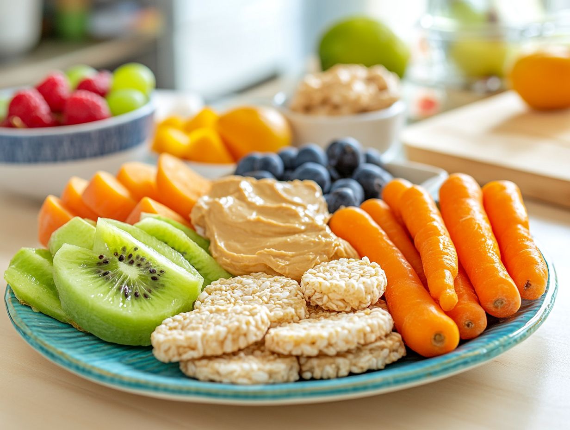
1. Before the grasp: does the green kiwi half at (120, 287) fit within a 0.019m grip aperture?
no
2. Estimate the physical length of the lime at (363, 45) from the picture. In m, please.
Tip to tip, the lime at (363, 45) measures about 0.070m.
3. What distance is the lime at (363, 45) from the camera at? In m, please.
Measured from the camera, the lime at (363, 45) is 0.800m away.
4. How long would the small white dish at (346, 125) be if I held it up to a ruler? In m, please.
The object referred to as the small white dish at (346, 125) is roughly 0.071m long.
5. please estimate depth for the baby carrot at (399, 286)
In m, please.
The distance between the camera and the baby carrot at (399, 286) comes out to 0.430m.
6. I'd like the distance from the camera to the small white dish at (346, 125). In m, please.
Judging by eye, the small white dish at (346, 125) is 0.641m from the camera.
